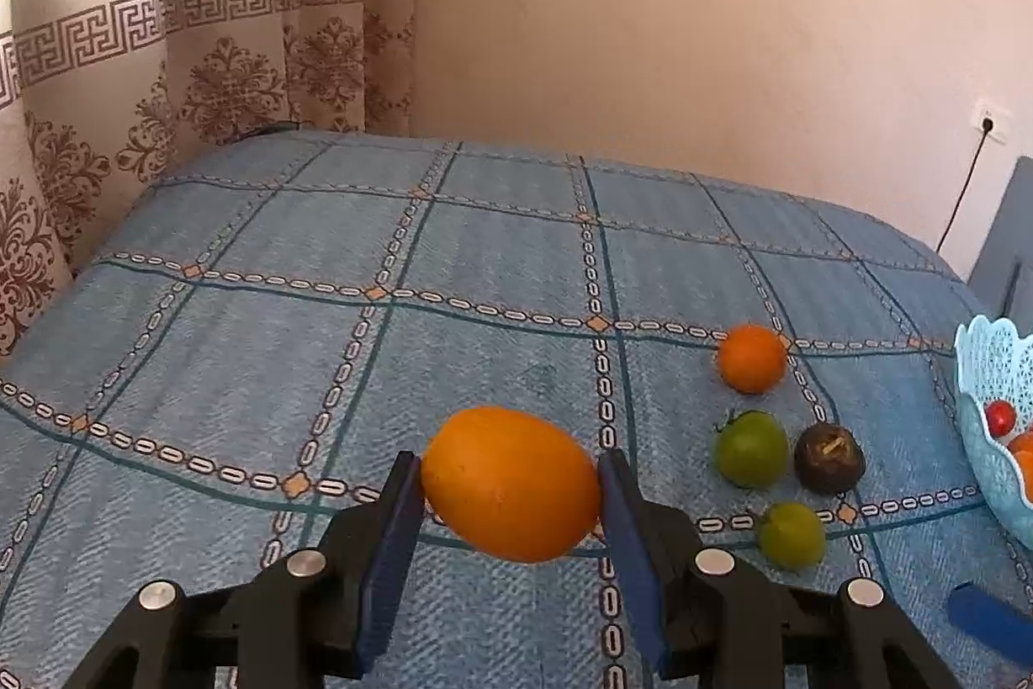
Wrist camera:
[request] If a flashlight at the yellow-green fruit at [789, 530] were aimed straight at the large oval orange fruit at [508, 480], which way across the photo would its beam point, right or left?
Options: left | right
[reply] left
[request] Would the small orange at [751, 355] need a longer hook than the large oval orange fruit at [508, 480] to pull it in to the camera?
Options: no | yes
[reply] yes
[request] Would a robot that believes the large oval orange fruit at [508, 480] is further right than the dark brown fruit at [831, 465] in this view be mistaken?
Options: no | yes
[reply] yes
